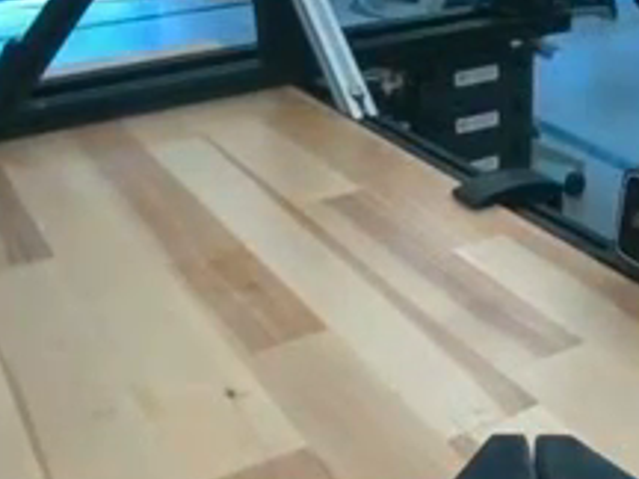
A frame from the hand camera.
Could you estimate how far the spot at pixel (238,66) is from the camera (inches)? The camera sees the spot at pixel (238,66) at a depth of 30.8 inches.
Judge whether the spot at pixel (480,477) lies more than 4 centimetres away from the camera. yes
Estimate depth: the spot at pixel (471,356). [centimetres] The distance from the camera to the spot at pixel (471,356) is 40.5 centimetres.
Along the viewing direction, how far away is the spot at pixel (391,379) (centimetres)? Seen from the camera, the spot at pixel (391,379) lies at a depth of 39.5 centimetres.
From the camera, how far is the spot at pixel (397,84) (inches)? Looking through the camera, the spot at pixel (397,84) is about 32.3 inches away.
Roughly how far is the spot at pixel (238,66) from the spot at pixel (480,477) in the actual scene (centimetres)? The Euclidean distance from the spot at pixel (238,66) to the spot at pixel (480,477) measures 71.4 centimetres.
